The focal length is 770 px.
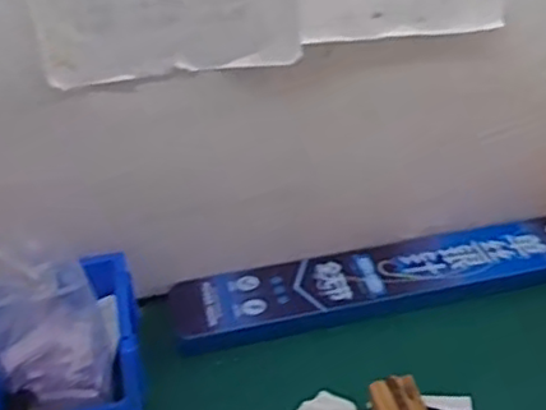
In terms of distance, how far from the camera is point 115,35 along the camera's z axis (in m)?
0.648

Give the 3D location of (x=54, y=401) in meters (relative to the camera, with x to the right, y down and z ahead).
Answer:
(-0.178, 0.164, 0.665)

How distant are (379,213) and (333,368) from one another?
0.194 meters

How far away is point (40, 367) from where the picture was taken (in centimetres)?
68.4

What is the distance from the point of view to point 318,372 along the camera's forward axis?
0.694 m

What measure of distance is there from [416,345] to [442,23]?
0.299m

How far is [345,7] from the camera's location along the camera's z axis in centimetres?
66.9

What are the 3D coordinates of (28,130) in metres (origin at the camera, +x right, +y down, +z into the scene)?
(-0.204, -0.062, 0.696)

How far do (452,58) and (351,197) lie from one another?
0.177 meters

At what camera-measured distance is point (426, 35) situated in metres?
0.699

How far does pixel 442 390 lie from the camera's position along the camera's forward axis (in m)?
0.670

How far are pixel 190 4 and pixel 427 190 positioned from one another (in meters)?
0.323

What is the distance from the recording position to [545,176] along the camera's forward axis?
823mm

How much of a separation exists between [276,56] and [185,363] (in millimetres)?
284

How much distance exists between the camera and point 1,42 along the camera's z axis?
2.077 ft

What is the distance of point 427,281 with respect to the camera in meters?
0.766

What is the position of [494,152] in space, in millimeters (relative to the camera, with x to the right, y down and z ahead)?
(237, -56, 800)

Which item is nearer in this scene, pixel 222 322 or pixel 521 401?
pixel 521 401

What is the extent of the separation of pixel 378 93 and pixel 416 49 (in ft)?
0.193
